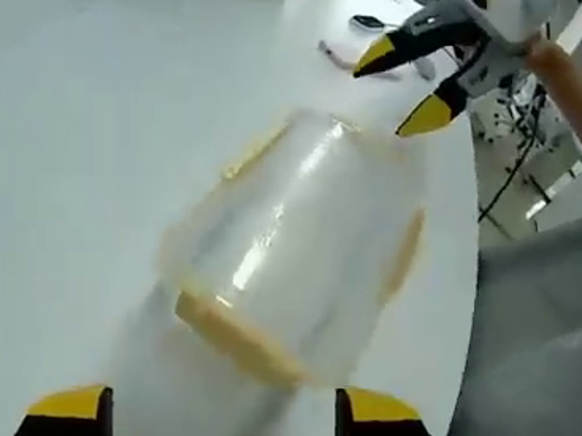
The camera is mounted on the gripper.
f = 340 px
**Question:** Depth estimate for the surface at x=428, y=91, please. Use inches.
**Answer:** Its depth is about 23.2 in.

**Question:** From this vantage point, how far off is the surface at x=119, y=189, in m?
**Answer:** Looks like 0.224 m.

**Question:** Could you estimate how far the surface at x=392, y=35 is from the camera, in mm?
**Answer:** I'd say 265 mm.

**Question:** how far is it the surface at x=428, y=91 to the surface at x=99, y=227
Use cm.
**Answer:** Close to 61.6 cm.

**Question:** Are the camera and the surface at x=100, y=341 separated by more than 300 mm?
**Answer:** No.

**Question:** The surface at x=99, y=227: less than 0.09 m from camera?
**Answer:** No.

